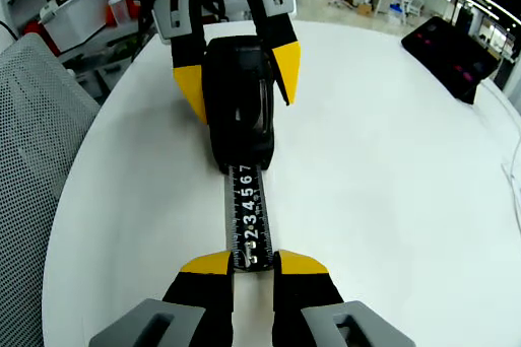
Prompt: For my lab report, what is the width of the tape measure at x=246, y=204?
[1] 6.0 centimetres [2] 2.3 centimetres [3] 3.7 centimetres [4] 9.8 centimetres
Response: 2

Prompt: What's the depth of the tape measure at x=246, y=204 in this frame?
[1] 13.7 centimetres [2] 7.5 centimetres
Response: 1

